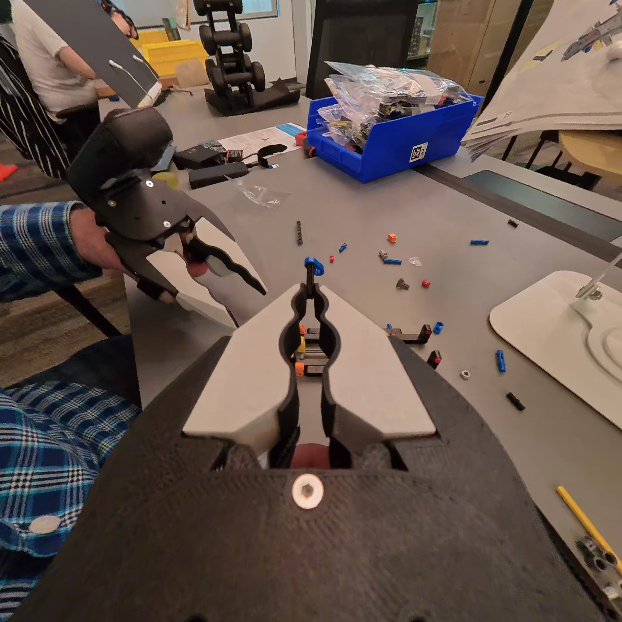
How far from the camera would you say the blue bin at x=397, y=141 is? about 48.4 cm
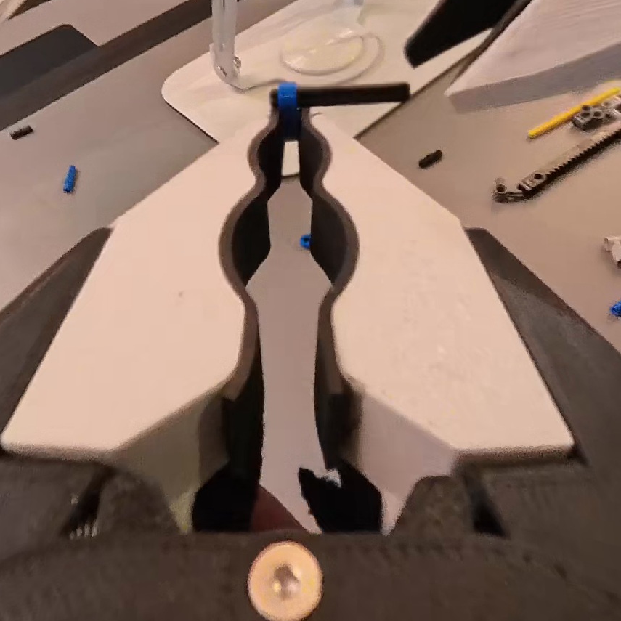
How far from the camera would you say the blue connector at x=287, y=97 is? about 12.2 cm
